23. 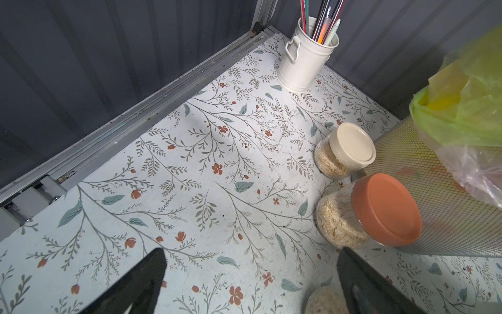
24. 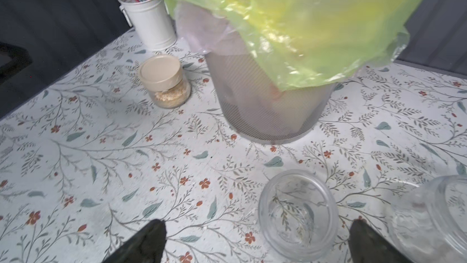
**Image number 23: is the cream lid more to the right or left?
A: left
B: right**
B

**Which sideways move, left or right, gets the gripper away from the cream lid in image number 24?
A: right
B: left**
A

